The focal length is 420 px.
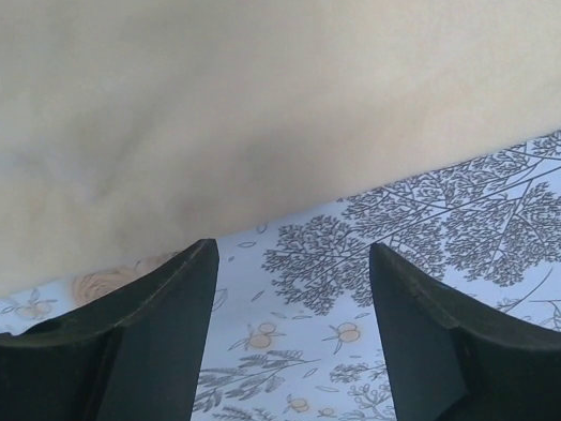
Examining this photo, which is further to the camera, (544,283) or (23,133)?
(544,283)

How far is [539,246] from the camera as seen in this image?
190mm

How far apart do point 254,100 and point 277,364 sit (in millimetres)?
153

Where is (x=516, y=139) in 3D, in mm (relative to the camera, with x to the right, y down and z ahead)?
(92, -28, 159)

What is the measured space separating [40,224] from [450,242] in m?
0.182

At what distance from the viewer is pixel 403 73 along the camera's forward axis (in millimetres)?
147

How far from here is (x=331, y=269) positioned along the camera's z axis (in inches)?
7.82

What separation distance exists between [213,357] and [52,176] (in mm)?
126

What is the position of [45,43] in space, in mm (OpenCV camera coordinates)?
(-81, -57, 145)

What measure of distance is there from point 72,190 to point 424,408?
6.06 inches

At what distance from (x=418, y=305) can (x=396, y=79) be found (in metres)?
0.089

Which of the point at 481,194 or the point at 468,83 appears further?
the point at 481,194

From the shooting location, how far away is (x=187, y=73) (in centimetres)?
14.9

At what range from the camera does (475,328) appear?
0.074 metres

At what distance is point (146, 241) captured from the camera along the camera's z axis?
18.7 centimetres

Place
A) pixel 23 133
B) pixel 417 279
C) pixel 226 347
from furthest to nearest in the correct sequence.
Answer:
pixel 226 347 → pixel 23 133 → pixel 417 279

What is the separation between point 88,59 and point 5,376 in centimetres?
12.7

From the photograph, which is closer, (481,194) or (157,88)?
(157,88)

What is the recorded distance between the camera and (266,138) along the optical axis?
0.160 metres

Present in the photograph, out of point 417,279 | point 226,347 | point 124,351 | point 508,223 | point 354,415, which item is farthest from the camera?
point 354,415

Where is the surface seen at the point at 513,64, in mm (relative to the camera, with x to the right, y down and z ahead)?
(83, -52, 144)

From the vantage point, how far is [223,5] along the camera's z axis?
5.37 inches

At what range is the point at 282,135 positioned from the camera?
16.0 cm
